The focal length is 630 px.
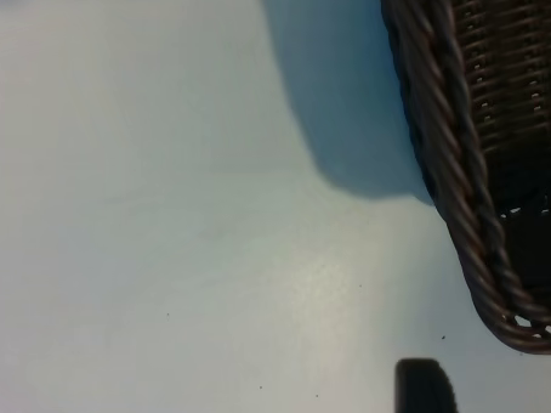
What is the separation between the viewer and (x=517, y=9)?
266 millimetres

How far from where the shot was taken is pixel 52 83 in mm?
253

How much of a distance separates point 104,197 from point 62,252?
0.097 feet

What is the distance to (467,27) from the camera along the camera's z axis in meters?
0.264

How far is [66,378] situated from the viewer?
28.7 cm

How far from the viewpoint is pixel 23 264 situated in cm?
26.9

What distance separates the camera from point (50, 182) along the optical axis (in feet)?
0.862

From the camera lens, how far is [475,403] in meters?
0.343

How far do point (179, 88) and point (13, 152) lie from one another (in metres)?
0.070

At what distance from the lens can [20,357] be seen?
0.918ft

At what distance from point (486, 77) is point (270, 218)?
115 millimetres

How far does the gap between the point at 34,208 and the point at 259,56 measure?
0.370 feet

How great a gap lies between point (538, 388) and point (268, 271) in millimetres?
175

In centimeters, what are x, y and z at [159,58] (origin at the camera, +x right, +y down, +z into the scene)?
(-4.8, -6.1, 25.9)

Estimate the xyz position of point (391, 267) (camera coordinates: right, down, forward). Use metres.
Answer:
(0.057, 0.030, 0.310)

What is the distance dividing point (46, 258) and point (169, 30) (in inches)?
4.27

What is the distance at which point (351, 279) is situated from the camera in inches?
12.09

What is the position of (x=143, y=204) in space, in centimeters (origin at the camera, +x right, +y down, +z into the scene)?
(-5.7, -0.1, 27.4)
